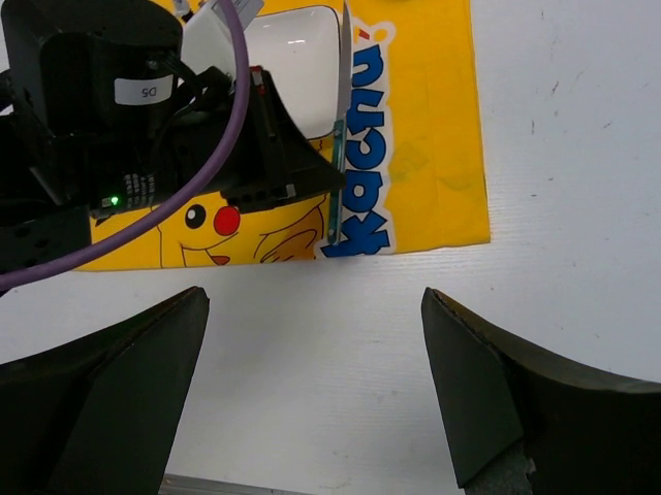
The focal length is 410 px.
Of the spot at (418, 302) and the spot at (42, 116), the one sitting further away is the spot at (418, 302).
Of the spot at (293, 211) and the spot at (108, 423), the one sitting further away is the spot at (293, 211).
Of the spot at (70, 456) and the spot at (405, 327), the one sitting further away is the spot at (405, 327).
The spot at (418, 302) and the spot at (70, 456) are 35.7 centimetres apart.
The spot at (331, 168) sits 35.5 centimetres from the camera.
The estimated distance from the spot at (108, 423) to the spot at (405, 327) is 34.4 centimetres.
